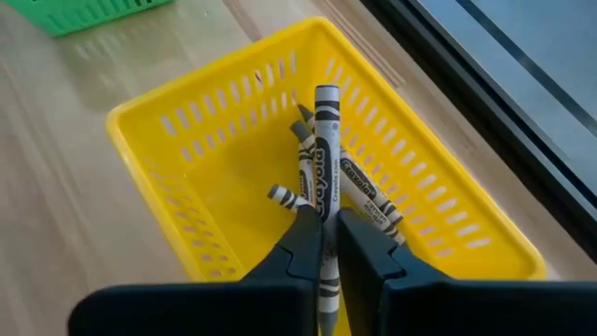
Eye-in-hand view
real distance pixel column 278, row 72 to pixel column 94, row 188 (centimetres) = 12.0
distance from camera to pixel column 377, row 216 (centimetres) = 16.4
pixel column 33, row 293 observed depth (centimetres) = 14.5
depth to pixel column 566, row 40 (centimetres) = 135.8
